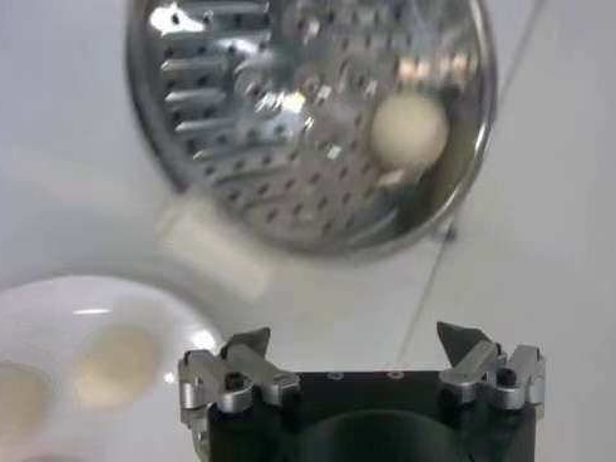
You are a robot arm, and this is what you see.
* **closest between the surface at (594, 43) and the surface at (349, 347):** the surface at (349, 347)
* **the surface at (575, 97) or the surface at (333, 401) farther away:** the surface at (575, 97)
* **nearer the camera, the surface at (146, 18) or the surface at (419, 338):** the surface at (146, 18)
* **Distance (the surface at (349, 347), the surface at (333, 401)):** 0.418 meters
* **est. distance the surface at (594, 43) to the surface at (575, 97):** 0.096 meters
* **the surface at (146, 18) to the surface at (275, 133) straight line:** 0.124 meters
